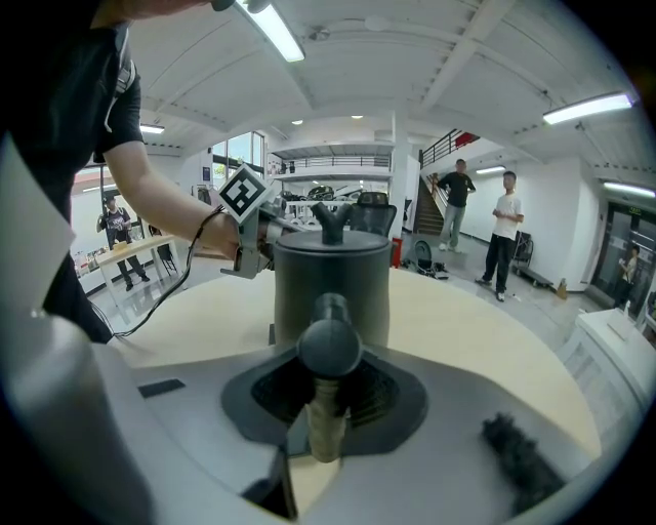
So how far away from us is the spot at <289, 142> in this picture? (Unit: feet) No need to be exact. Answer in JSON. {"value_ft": 23}
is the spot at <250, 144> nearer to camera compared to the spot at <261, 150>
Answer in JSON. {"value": true}
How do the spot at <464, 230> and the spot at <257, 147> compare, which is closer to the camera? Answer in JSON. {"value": "spot at <464, 230>"}
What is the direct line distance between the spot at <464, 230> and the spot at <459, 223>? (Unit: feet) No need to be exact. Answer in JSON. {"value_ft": 12}
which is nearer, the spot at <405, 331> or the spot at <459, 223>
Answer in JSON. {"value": "spot at <405, 331>"}
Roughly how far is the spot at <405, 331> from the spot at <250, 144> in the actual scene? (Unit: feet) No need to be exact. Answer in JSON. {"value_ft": 29}
